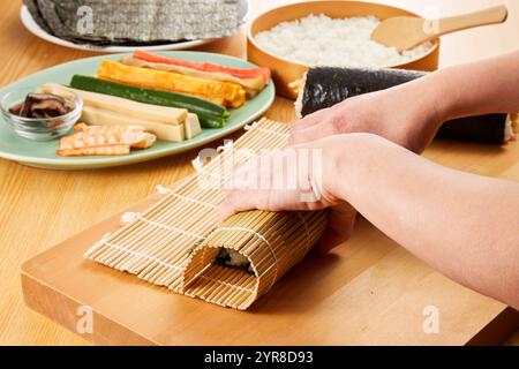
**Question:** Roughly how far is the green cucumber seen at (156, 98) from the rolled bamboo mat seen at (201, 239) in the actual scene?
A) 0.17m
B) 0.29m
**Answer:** B

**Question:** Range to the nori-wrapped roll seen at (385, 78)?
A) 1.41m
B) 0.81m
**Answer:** A

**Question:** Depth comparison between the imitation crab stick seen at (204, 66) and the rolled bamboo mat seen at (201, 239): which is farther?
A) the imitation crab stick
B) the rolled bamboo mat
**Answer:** A

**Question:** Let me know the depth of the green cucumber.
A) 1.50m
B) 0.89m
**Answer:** A

